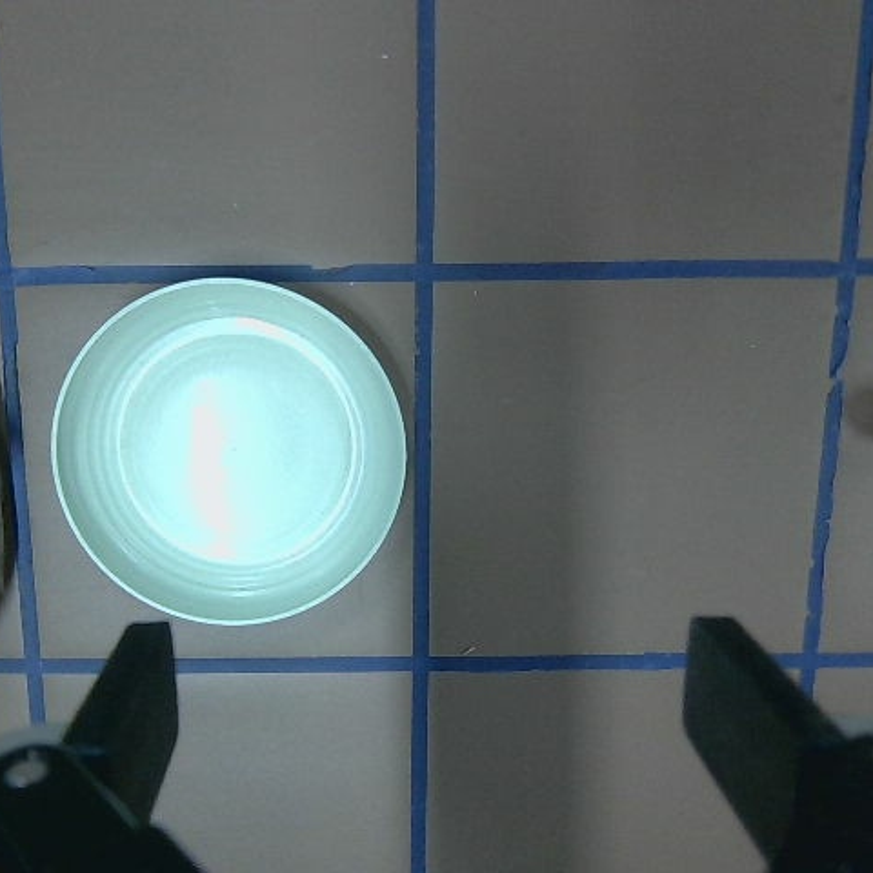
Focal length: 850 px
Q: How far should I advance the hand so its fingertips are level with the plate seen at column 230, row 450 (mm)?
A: Estimated 333 mm.
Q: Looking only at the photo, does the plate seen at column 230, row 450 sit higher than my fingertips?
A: Yes.
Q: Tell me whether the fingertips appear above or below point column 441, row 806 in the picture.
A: In the picture, the fingertips are above point column 441, row 806.
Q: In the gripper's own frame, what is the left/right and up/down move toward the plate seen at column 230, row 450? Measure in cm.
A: The gripper should go 9.9 cm to the left and 4.1 cm down.
